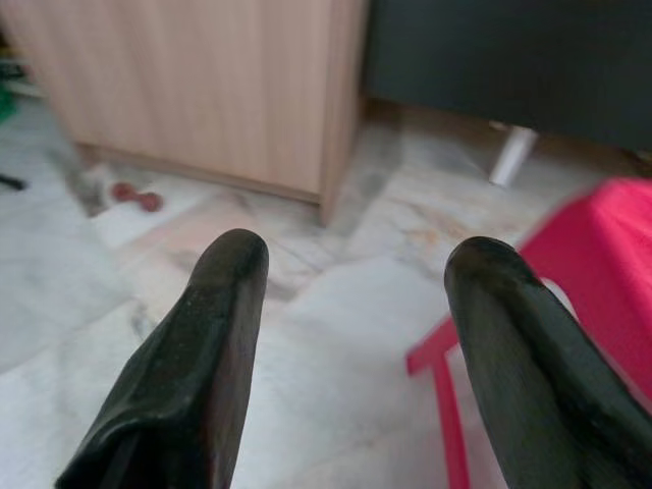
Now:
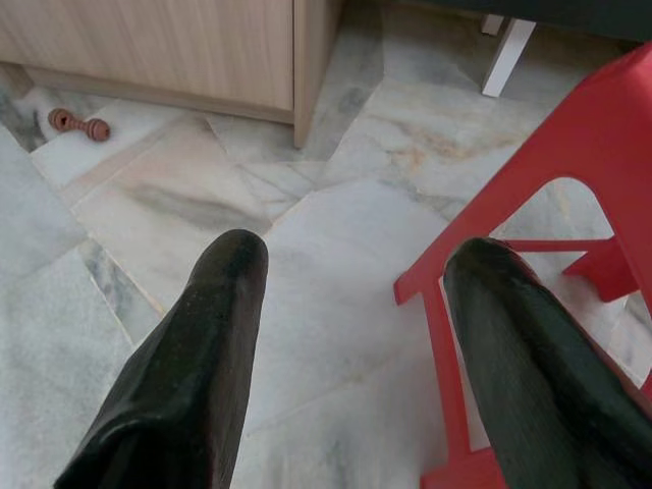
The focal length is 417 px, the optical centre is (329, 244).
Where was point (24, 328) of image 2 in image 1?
[72, 376]
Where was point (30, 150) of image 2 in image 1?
[91, 216]
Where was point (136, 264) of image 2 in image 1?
hidden
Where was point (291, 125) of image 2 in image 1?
[318, 205]
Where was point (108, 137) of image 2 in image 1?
[158, 208]
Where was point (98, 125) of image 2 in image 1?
[150, 197]
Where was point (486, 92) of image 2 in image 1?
[493, 180]
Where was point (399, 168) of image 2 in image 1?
[413, 247]
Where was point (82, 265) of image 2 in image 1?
[126, 321]
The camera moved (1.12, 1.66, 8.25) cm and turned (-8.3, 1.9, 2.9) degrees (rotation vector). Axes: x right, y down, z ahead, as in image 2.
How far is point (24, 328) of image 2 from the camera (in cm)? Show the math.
Match in image 1: (72, 376)
Lens distortion: small
Corrected for the turn = (72, 376) rotated by (8.3, -1.9, -2.9) degrees = (68, 327)
Disparity in x = 68 − 24 = 44 px
Pixels from centre = 68 − 329 = -261 px
Depth = (focal length × move right − pixels from centre × move ahead) / disparity = (417 × 1.12 − (-261) × 8.25) / 44 = (467.04 − (-2153.25)) / 44 = 2620.29 / 44 = 59.6 cm
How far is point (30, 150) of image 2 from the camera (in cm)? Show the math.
Match in image 1: (91, 216)
Lens distortion: small
Corrected for the turn = (91, 216) rotated by (8.3, -1.9, -2.9) degrees = (65, 166)
Disparity in x = 65 − 30 = 35 px
Pixels from centre = 65 − 329 = -264 px
Depth = (focal length × move right − pixels from centre × move ahead) / disparity = (417 × 1.12 − (-264) × 8.25) / 35 = (467.04 − (-2178)) / 35 = 2645.04 / 35 = 75.6 cm
